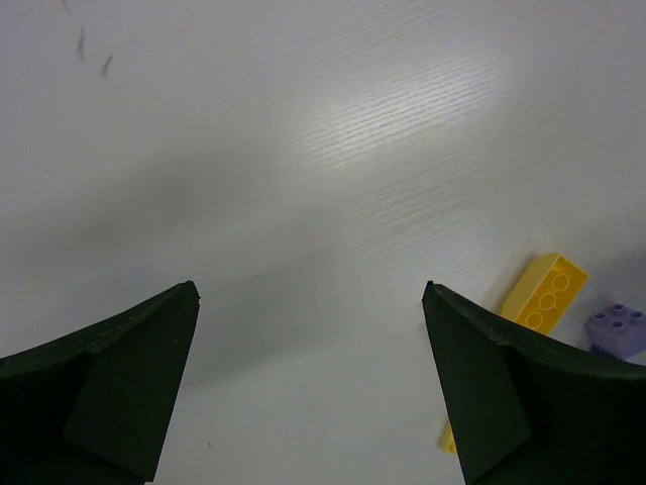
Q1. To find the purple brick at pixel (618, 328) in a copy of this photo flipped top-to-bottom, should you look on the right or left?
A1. right

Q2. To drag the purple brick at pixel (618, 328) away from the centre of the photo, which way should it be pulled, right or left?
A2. right

